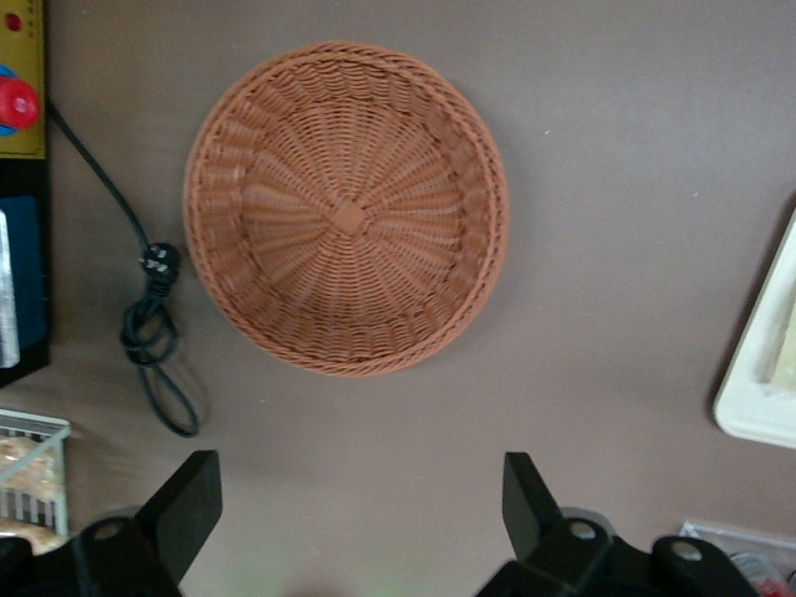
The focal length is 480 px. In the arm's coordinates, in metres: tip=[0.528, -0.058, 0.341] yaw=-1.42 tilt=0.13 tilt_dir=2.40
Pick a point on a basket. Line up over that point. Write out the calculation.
Basket: at (346, 195)
Where the gripper would land: (419, 278)
Offset right in the picture ≈ -0.069 m
Offset up in the picture ≈ 0.079 m
Picture right, in the arm's axes = (cos(yaw), sin(yaw)) = (cos(-1.42), sin(-1.42)) = (0.150, -0.989)
Picture up, in the arm's axes = (-sin(yaw), cos(yaw)) = (0.989, 0.150)
Move = offset right · picture right + offset up · picture up = -0.069 · (0.150, -0.989) + 0.079 · (0.989, 0.150) = (0.068, 0.080) m
New position = tip + move = (0.528, -0.058) + (0.068, 0.080) = (0.596, 0.022) m
Distance to move = √(0.068² + 0.080²) = 0.105 m
Lined up to begin with (within 0.02 m)? 0.105 ≥ 0.02, so no
